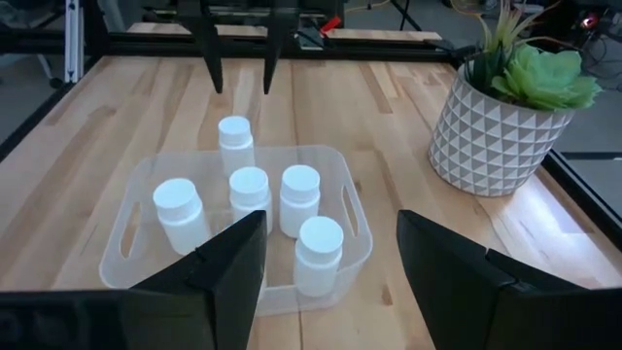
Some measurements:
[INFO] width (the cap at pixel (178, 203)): 3.5 cm
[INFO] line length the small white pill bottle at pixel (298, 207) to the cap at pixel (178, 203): 10.6 cm
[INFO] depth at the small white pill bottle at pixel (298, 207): 29.6 cm
